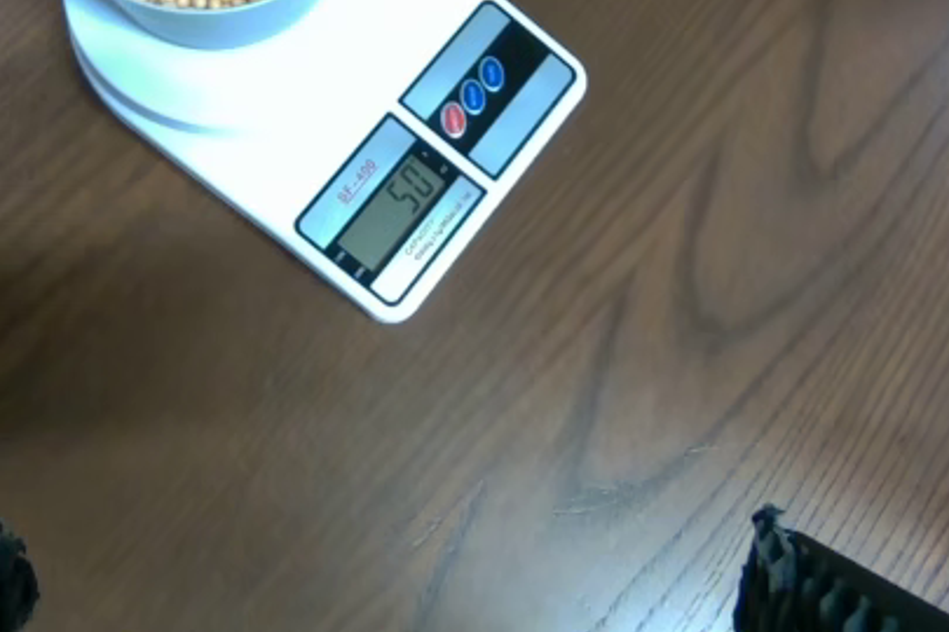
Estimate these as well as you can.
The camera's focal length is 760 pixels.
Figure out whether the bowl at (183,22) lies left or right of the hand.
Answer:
Left.
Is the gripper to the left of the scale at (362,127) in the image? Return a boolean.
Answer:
False
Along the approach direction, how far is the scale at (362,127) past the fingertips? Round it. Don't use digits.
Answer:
Twenty-six centimetres.
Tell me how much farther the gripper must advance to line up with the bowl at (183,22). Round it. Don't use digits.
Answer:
Twenty-three centimetres.
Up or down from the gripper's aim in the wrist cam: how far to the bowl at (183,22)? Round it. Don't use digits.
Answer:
Up: four centimetres.
